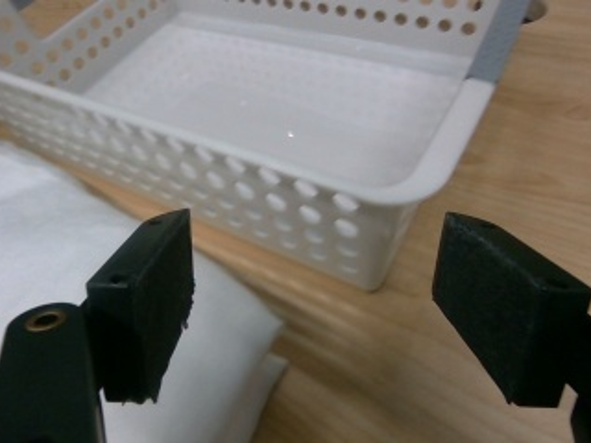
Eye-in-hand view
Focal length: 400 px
the basket at (272, 196) depth: 15.5 cm.
camera distance difference the spot at (359, 279) vs the spot at (573, 346): 10.9 cm.
the spot at (259, 102) camera depth: 27.8 cm.
